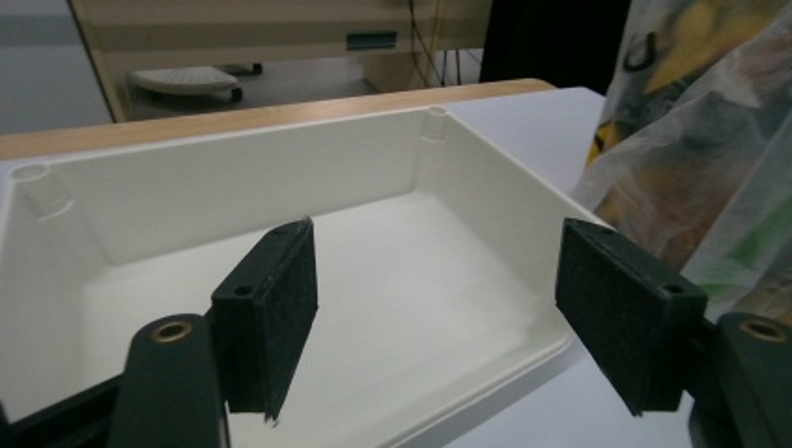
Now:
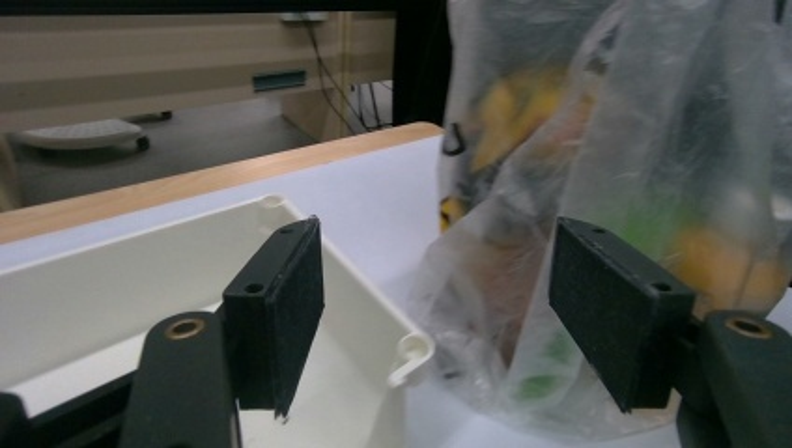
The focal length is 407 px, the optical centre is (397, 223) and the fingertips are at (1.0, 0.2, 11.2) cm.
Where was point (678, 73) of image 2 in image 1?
out of view
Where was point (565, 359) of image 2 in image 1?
[749, 263]
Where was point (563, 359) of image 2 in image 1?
[747, 263]
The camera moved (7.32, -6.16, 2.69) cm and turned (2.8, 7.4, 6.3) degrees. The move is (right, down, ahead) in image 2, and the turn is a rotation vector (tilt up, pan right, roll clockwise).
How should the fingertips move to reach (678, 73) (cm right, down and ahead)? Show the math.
Match in image 1: out of view, so can't triangulate
Estimated depth ≈ 16.3 cm
Right of the camera ≈ 11.4 cm
Down from the camera ≈ -6.1 cm
From the fingertips = (right, down, depth) − fingertips = (11.4, -6.1, 16.3) − (1.0, 0.2, 11.2) = (10.4, -6.3, 5.1) cm
Is that point where the fingertips would close? no
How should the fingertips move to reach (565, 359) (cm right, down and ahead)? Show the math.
Match in image 1: (749, 263)
Lens distortion: small
With the camera's turn undone = (749, 263) rotated by (-2.8, -7.4, -6.3) degrees = (670, 246)
Shift in y = 246 − 359 = -113 px
Pixels from centre = 246 − 223 = 23 px
Depth = (focal length × move down − pixels from centre × move ahead) ÷ shift = (407 × (-6.16) − 23 × 2.69) ÷ (-113) = (-2507.12 − 61.87) ÷ (-113) = -2568.99 ÷ (-113) = 22.7 cm
Right of the camera = (x − centre x) × depth ÷ focal length = (565 − 397) × 22.7 ÷ 407 = 9.4 cm
Down from the camera = (y − centre y) × depth ÷ focal length = (359 − 223) × 22.7 ÷ 407 = 7.6 cm
From the fingertips = (right, down, depth) − fingertips = (9.4, 7.6, 22.7) − (1.0, 0.2, 11.2) = (8.4, 7.4, 11.5) cm
Is that point where the fingertips would close? no
